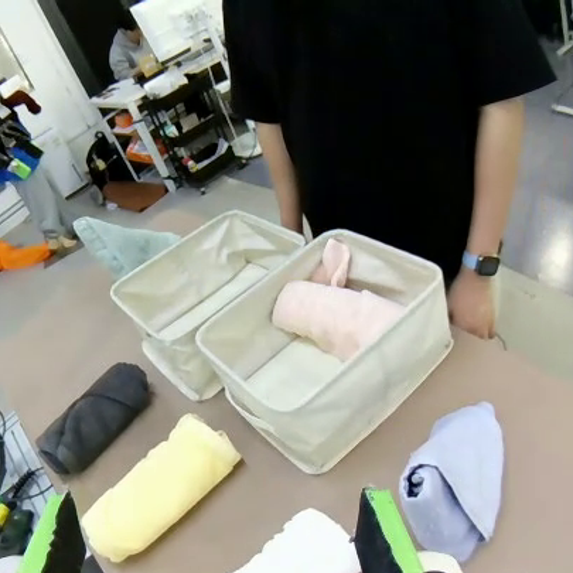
Would the yellow roll make it through a 20 cm-wide passage?
A: Yes B: No
=> A: Yes
Which is closer to the camera if you compare the light blue towel near (447, 501) and the yellow roll?
A: the yellow roll B: the light blue towel
=> B: the light blue towel
What's the depth to the pink towel near (341, 319)?
A: 62.1 cm B: 29.2 cm
=> A: 62.1 cm
